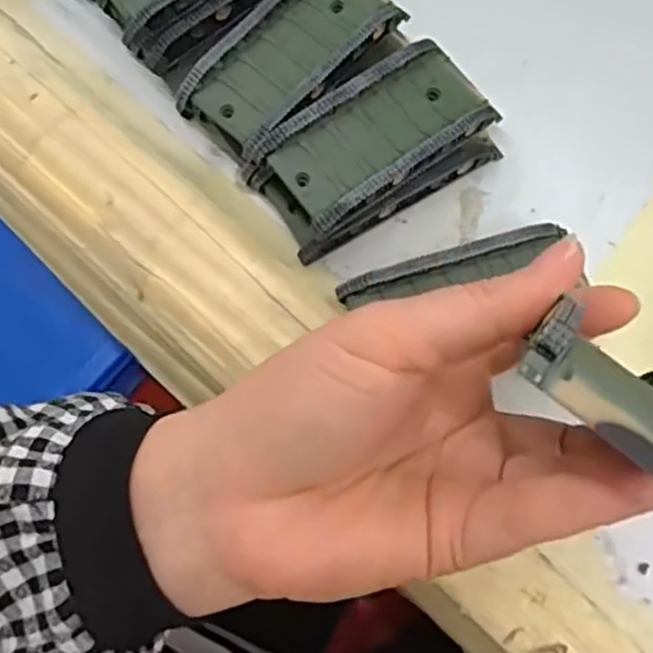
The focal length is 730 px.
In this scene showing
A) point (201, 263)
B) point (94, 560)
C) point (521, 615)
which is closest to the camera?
point (94, 560)

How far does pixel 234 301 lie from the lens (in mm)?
296

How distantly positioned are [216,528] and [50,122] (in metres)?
0.20

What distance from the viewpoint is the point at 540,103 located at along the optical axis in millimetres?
321

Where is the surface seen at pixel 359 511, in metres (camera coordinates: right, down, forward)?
(0.009, 0.050, 0.202)

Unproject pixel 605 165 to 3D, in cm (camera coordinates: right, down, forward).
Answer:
(12.0, -7.0, 31.3)

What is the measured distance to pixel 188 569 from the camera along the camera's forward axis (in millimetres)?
202

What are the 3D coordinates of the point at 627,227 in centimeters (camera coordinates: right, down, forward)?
(12.5, -4.2, 30.3)

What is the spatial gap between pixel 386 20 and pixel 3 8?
185 mm

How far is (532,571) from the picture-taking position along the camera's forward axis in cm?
27.3

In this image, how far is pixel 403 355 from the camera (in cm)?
18.8

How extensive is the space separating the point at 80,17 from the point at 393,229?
0.18 m

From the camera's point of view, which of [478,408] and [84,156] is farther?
[84,156]

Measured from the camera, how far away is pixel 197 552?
0.20 metres

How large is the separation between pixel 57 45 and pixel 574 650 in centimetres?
32.8

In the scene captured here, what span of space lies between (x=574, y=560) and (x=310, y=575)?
125mm

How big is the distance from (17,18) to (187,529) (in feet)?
0.86

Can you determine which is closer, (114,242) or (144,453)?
(144,453)

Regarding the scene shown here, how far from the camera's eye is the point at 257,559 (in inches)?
7.48

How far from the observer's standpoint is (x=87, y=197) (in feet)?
0.99

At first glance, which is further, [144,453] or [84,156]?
[84,156]

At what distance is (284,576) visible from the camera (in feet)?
0.63

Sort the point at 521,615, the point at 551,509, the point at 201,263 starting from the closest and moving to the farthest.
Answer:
the point at 551,509 → the point at 521,615 → the point at 201,263
